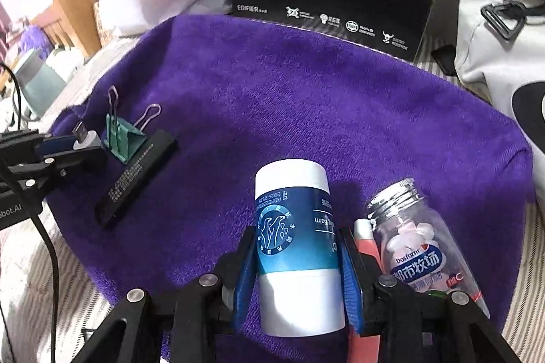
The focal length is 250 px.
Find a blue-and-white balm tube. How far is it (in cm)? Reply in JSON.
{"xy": [298, 269], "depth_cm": 8.6}
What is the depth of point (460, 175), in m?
0.137
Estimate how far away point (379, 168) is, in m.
0.144
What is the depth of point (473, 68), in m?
0.149
